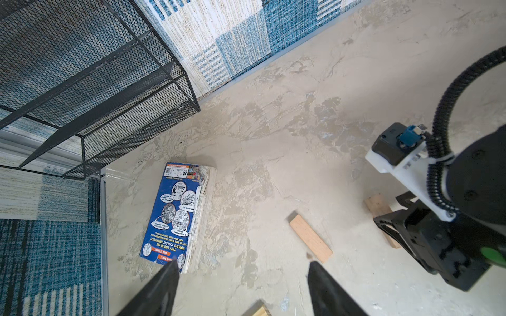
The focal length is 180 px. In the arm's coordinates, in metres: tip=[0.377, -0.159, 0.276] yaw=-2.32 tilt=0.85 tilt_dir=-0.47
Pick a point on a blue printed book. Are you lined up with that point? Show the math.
Blue printed book: at (178, 213)
Going straight down, the gripper lands at: (283, 228)
Offset right in the picture ≈ -0.213 m
Offset up in the picture ≈ 0.028 m
Picture right, in the arm's axes = (cos(yaw), sin(yaw)) = (cos(-2.32), sin(-2.32)) = (-0.681, -0.732)
Picture up, in the arm's axes = (-sin(yaw), cos(yaw)) = (0.732, -0.681)
Move = offset right * picture right + offset up * picture up = -0.213 * (-0.681, -0.732) + 0.028 * (0.732, -0.681) = (0.166, 0.137) m
Goal = tip + move = (0.377, -0.159) + (0.166, 0.137) = (0.543, -0.022) m
Length of the move = sqrt(0.166^2 + 0.137^2) = 0.215 m
Lined up (within 0.02 m)? 0.215 >= 0.02, so no
